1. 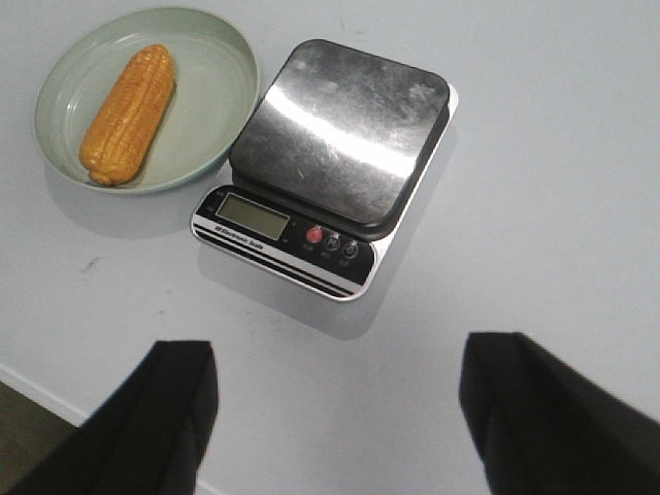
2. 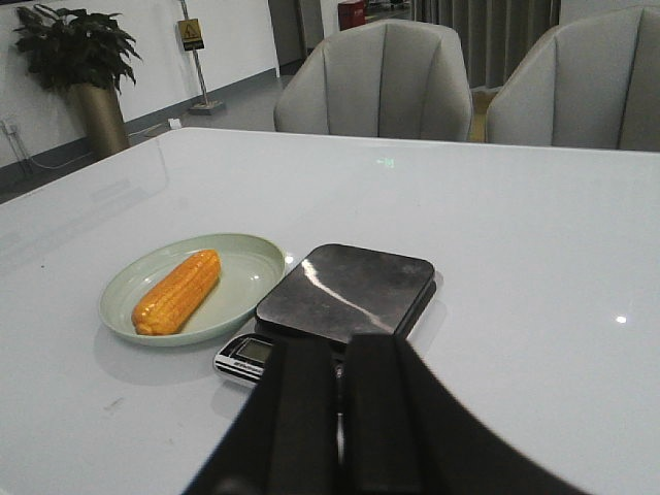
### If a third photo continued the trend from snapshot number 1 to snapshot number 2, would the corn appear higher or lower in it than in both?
Lower.

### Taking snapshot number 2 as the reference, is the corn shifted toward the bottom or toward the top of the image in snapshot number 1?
Toward the top.

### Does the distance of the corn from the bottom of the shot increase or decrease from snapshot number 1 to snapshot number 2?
Decrease.

